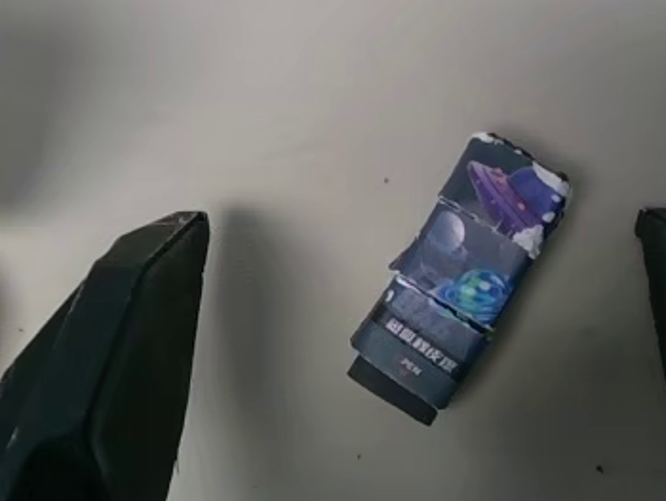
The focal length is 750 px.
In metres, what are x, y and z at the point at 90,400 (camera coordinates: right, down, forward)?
(-0.025, 0.015, 0.079)

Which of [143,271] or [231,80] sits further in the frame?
[231,80]

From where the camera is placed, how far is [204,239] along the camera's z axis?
120mm

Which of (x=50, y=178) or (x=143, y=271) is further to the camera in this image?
(x=50, y=178)

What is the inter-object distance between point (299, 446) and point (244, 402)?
11 millimetres

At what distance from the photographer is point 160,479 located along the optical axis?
0.324ft

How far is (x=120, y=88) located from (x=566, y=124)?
7.7 centimetres

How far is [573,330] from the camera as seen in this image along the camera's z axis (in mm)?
117

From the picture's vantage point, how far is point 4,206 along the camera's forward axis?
135 mm

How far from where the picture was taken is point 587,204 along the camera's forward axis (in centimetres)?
11.7

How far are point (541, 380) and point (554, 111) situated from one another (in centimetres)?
4.3

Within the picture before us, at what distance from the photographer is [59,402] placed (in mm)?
79

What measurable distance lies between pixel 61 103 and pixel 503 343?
0.09 meters

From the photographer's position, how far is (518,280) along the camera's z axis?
4.22 inches

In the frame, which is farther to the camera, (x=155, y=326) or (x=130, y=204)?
(x=130, y=204)

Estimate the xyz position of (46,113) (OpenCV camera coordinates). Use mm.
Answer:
(-52, -25, 136)

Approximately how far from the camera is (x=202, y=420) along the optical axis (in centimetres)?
12.6

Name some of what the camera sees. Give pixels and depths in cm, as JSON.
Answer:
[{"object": "small dark bluish-grey printed block", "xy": [459, 279], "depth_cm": 10.8}]
